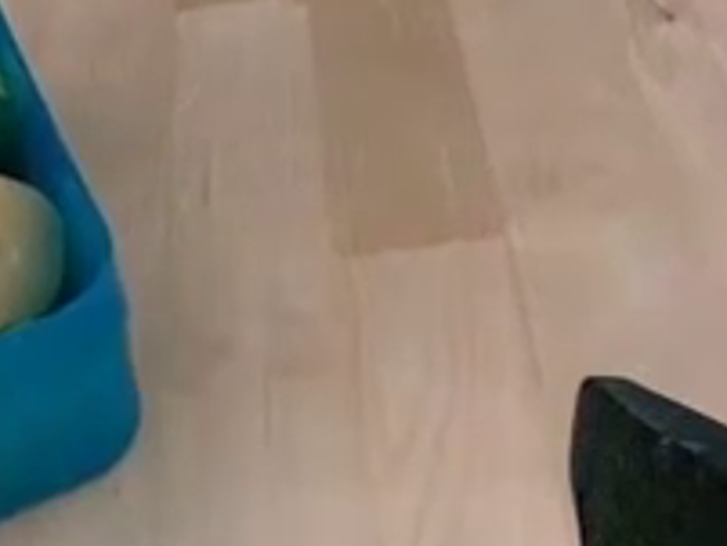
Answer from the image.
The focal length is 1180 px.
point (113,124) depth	37.2cm
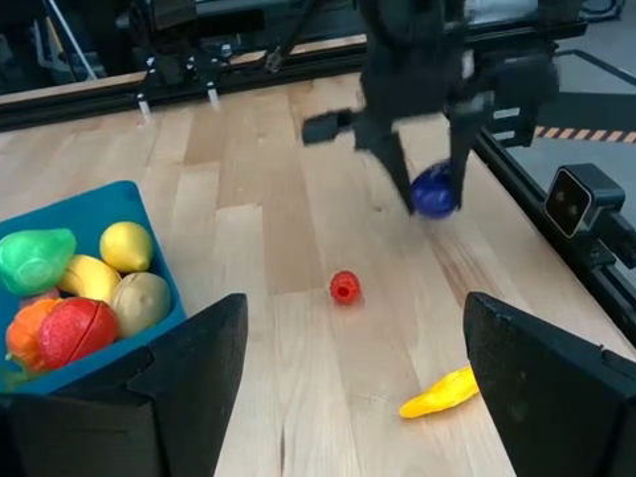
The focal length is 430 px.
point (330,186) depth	44.4cm
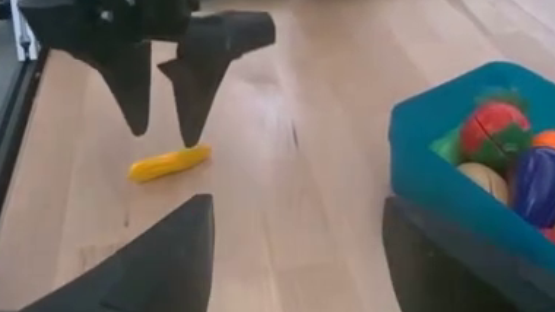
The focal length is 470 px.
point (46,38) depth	28.8cm
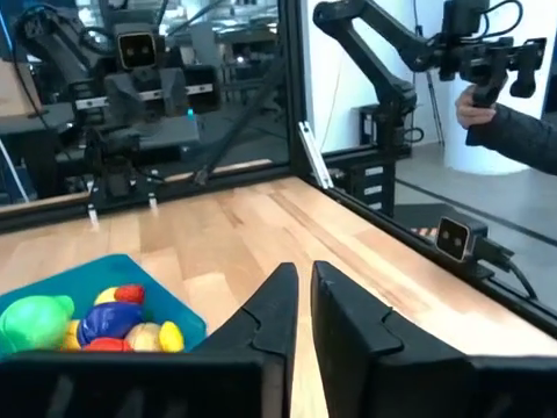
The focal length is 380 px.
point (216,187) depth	75.2cm
